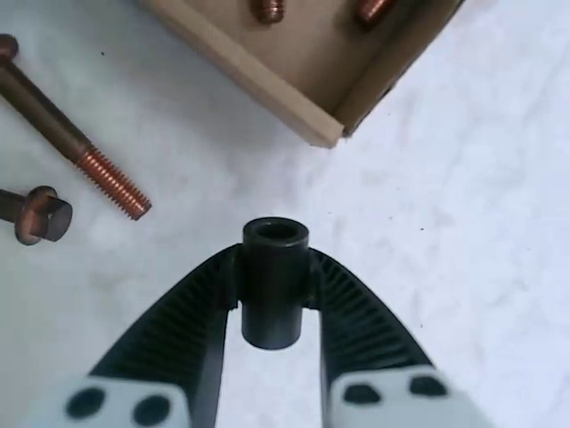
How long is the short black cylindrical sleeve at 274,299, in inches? 1.5 inches
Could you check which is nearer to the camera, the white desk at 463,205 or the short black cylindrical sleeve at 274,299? The short black cylindrical sleeve
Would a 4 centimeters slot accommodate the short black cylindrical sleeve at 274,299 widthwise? Yes
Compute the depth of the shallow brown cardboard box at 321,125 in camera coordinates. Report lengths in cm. 10.1 centimeters
